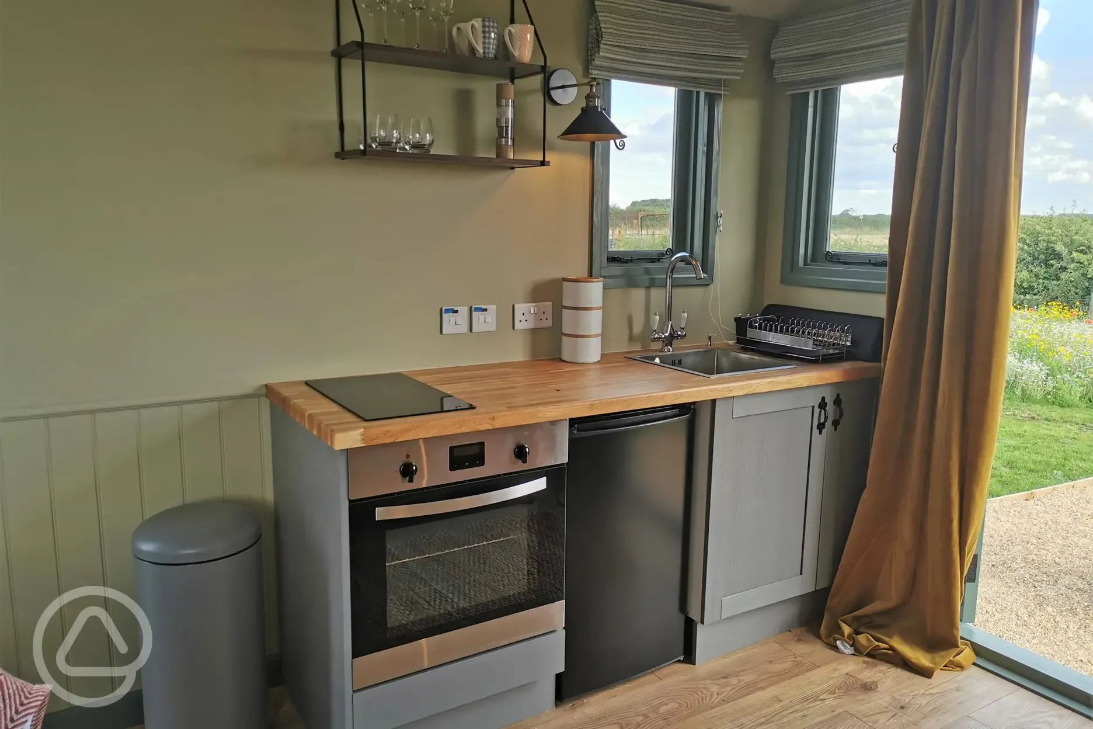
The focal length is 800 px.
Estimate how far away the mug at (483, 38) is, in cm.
243.8
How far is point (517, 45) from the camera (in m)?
2.512
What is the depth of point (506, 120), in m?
2.574
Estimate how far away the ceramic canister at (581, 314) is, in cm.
277.0
